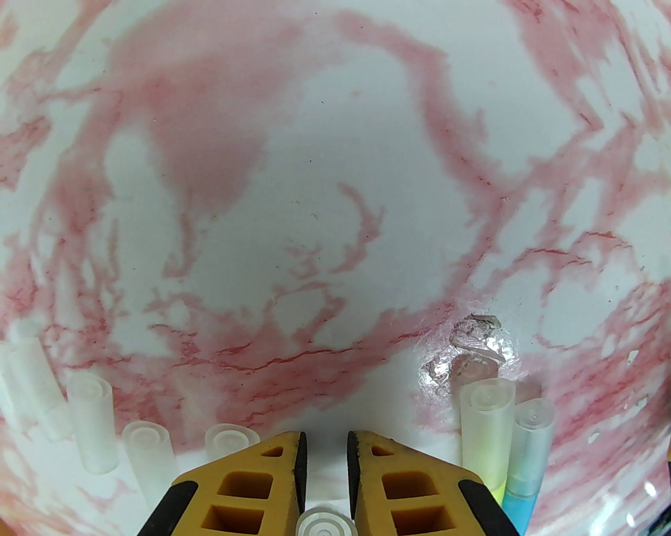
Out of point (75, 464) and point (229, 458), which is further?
point (75, 464)

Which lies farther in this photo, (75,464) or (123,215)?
(75,464)

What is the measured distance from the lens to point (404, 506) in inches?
2.19

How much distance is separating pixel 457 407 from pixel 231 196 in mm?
80

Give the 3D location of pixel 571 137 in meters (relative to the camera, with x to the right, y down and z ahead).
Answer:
(0.063, -0.034, 0.069)

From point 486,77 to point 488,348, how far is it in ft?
0.221

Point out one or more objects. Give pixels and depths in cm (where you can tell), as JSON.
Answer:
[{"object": "desk", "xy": [314, 157], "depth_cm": 7.3}, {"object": "clear cap", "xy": [326, 523]}]

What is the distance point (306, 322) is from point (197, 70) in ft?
0.212

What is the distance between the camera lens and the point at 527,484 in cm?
8.5

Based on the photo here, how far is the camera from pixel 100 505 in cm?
11.1

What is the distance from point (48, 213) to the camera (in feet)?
0.249

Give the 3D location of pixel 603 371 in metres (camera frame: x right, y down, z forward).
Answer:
(0.095, 0.034, 0.087)

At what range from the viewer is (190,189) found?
0.075m

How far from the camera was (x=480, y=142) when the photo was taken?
0.231 ft

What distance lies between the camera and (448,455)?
0.094 meters

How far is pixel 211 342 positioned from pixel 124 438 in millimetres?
56

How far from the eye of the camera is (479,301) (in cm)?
8.0
